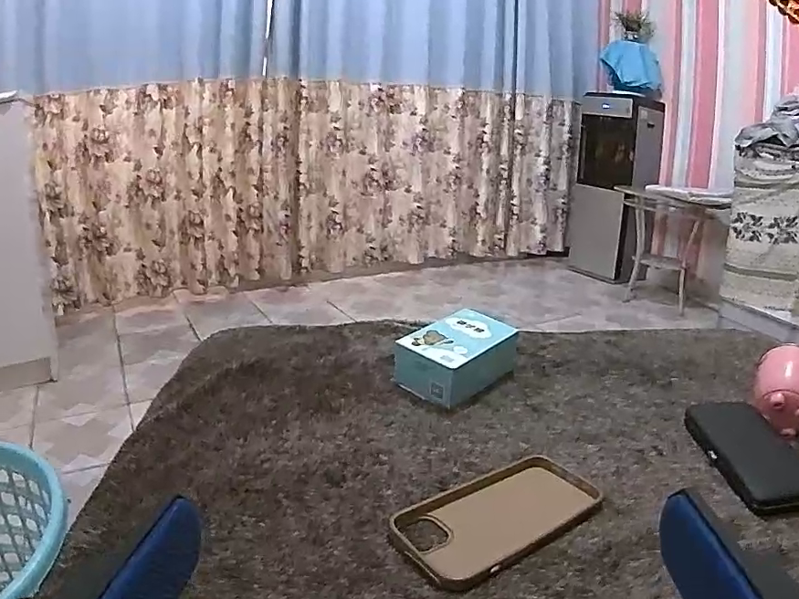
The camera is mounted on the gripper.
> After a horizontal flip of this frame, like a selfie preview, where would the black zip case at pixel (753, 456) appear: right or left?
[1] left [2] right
[1] left
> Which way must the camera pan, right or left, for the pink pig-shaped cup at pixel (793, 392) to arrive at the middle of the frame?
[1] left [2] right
[2] right
